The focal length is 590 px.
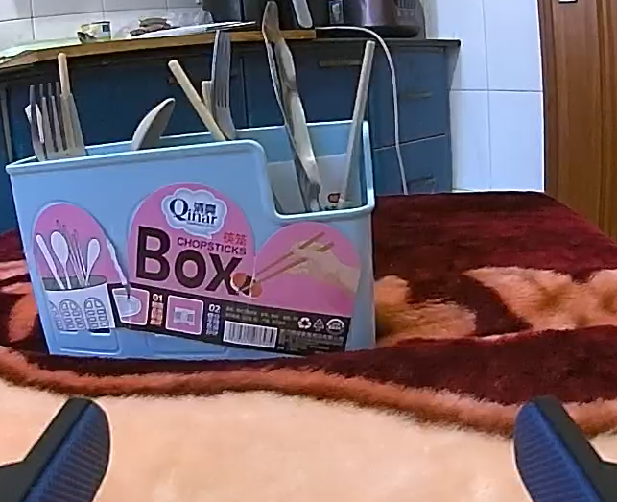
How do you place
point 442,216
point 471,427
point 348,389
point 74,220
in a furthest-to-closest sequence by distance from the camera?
point 442,216
point 74,220
point 348,389
point 471,427

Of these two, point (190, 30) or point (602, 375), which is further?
point (190, 30)

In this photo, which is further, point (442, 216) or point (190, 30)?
point (190, 30)

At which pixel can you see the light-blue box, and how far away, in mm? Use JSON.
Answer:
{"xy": [202, 242], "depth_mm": 277}

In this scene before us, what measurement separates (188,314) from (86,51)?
2.159 feet

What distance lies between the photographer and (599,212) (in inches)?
53.74

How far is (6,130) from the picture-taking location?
0.768 meters

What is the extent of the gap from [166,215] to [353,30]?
1.265 m

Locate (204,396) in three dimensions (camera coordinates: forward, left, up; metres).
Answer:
(0.255, 0.046, -0.065)

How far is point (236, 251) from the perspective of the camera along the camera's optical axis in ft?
0.909

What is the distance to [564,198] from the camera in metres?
1.407

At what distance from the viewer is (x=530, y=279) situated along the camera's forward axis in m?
0.347

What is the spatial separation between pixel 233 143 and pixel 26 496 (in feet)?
0.657

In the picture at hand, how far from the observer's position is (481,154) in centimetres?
164.2

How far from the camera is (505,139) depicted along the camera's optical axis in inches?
62.09

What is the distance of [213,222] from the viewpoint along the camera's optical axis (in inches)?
10.77

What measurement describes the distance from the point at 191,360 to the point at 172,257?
0.053 metres

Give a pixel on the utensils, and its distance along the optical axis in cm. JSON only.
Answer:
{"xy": [209, 118], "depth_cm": 29.0}

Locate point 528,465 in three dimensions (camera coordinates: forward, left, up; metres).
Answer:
(0.108, -0.044, -0.043)
